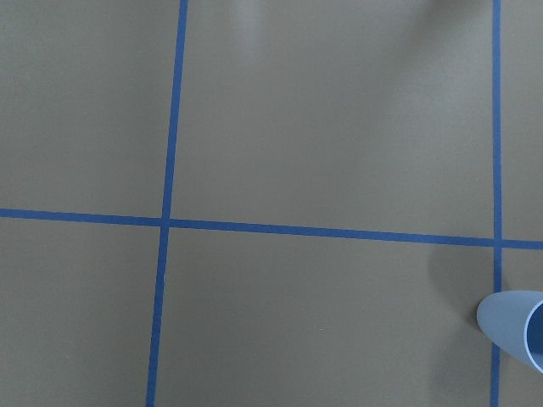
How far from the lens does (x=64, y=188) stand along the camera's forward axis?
47.0 centimetres

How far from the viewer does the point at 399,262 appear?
47.0 centimetres

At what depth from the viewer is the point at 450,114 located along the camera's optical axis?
48.6 cm

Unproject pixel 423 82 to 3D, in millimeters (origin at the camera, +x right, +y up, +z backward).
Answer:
(188, 153, -488)

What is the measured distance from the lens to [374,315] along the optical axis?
465 millimetres

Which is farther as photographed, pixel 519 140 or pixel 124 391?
pixel 519 140

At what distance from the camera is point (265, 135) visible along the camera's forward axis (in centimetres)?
48.0

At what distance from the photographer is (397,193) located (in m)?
0.477

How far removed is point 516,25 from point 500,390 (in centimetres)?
45.0

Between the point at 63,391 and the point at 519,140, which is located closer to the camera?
the point at 63,391

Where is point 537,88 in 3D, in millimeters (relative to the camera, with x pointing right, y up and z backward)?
(332, 147, -490)

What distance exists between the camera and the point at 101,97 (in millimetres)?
480

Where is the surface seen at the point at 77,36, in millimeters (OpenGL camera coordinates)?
(-240, 210, -485)

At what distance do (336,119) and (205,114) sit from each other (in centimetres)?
16.0

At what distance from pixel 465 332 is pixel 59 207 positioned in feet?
1.649

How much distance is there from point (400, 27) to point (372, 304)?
13.55 inches

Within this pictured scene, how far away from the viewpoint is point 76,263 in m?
0.464

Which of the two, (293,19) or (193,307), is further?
(293,19)

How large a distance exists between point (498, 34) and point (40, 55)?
1.875ft

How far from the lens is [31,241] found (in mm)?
465

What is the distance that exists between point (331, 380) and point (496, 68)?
1.418 feet
